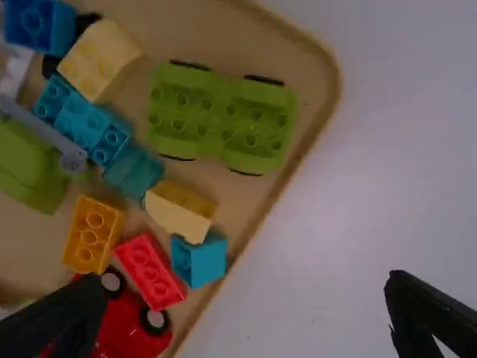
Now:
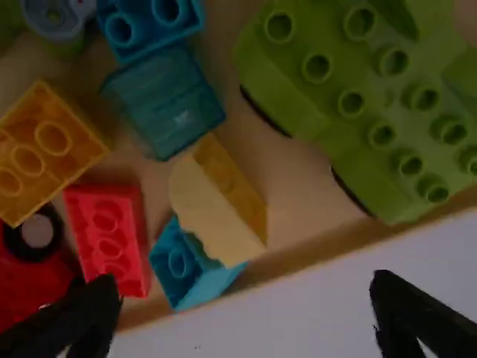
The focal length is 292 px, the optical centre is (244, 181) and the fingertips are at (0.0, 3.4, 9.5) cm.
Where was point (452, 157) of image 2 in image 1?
[266, 125]
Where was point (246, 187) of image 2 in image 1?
[198, 198]
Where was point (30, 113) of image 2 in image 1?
[82, 213]
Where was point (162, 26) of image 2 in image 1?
[114, 146]
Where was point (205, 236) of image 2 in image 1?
[182, 232]
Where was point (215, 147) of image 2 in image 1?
[170, 186]
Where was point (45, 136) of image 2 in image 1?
[91, 220]
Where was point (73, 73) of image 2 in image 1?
[92, 186]
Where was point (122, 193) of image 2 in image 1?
[141, 236]
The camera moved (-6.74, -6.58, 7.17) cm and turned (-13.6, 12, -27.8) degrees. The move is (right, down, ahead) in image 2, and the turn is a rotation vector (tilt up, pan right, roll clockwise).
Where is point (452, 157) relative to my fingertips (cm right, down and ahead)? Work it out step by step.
Same point in image 1: (266, 125)
Lens distortion: small
With the camera's turn undone = (266, 125) rotated by (13.6, -12, 27.8) degrees = (249, 55)
Disparity in x = 249 - 452 = -203 px
Pixels from centre = 249 - 244 = 5 px
Depth = (focal length * move right - pixels from centre * move ahead) / disparity = (292 * (-6.74) - 5 * 7.17) / (-203) = (-1968.08 - 35.85) / (-203) = -2003.93 / (-203) = 9.9 cm
Right of the camera = (x - centre x) * depth / focal length = (452 - 244) * 9.9 / 292 = 7.1 cm
Down from the camera = (y - centre y) * depth / focal length = (157 - 181) * 9.9 / 292 = -0.8 cm
Offset = (right, down, depth) - fingertips = (7.1, -0.8, 9.9) - (0.0, 3.4, 9.5) = (7.1, -4.2, 0.4) cm
Between the fingers? no
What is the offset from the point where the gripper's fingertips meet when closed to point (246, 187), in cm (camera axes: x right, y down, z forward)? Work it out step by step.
Same point in image 1: (198, 198)
Lens distortion: small
With the camera's turn undone = (198, 198) rotated by (13.6, -12, 27.8) degrees = (147, 88)
Disparity in x = 147 - 246 = -99 px
Pixels from centre = 147 - 244 = -97 px
Depth = (focal length * move right - pixels from centre * move ahead) / disparity = (292 * (-6.74) - (-97) * 7.17) / (-99) = (-1968.08 - (-695.49)) / (-99) = -1272.59 / (-99) = 12.9 cm
Right of the camera = (x - centre x) * depth / focal length = (246 - 244) * 12.9 / 292 = 0.1 cm
Down from the camera = (y - centre y) * depth / focal length = (187 - 181) * 12.9 / 292 = 0.3 cm
Offset = (right, down, depth) - fingertips = (0.1, 0.3, 12.9) - (0.0, 3.4, 9.5) = (0.1, -3.1, 3.4) cm
Between the fingers? no
